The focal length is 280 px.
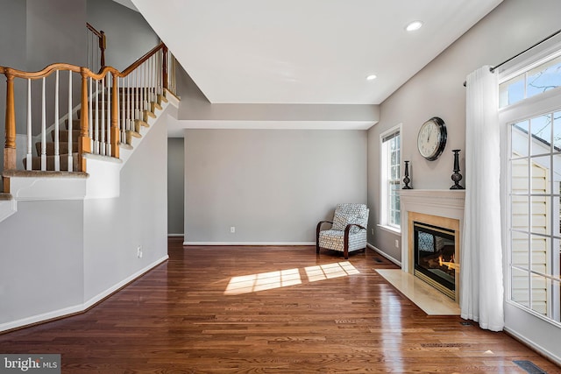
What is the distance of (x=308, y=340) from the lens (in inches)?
86.9

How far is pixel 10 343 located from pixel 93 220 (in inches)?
44.6

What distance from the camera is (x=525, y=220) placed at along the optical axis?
2.18m

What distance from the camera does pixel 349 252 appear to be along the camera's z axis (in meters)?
5.11

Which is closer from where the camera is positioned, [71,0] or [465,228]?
[465,228]

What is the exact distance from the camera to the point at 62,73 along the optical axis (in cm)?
405

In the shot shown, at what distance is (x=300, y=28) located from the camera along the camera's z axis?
105 inches

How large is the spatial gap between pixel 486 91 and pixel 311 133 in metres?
3.65

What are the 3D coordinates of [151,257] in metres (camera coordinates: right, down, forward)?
(-1.92, 1.04, 4.14)

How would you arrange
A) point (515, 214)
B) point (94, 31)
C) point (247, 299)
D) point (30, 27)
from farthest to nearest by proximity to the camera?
point (94, 31) → point (30, 27) → point (247, 299) → point (515, 214)

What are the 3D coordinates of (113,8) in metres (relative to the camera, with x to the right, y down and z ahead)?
(-3.45, -3.70, 5.76)

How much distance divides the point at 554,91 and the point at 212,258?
453 centimetres

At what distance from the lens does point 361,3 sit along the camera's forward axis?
2.31 meters

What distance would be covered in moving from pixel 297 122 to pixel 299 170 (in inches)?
40.5

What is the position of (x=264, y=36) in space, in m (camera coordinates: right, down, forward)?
(-0.16, -1.53, 2.82)

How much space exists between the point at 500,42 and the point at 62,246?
428 centimetres

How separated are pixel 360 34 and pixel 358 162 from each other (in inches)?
131

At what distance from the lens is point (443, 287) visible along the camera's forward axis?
3129 millimetres

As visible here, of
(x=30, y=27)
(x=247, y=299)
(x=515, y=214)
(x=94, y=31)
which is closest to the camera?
(x=515, y=214)

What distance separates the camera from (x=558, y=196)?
1.92 metres

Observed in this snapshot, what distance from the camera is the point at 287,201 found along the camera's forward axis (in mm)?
5820

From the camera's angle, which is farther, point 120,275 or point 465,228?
point 120,275

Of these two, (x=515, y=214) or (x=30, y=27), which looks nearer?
(x=515, y=214)
